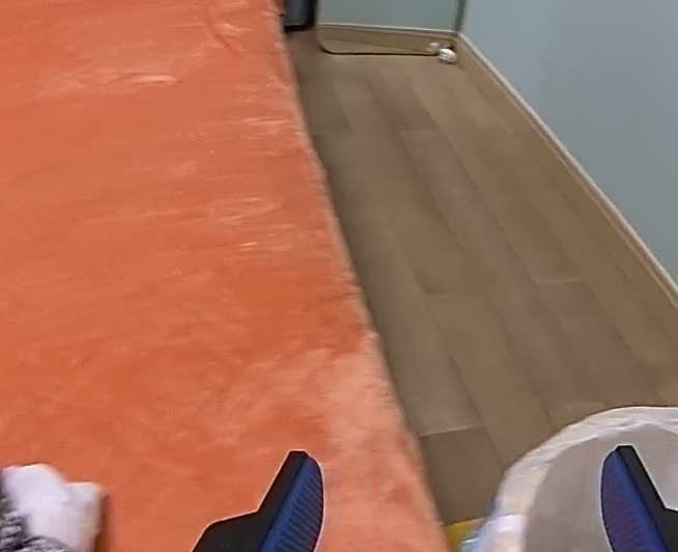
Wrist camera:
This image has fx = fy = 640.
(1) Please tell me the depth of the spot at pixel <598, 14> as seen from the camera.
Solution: I'd say 133 cm.
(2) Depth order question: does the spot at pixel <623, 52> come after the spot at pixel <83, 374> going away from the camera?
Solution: Yes
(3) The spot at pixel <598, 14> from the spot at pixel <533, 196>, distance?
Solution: My estimate is 48 cm.
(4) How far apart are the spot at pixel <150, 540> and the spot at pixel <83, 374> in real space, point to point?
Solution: That's roughly 13 cm.
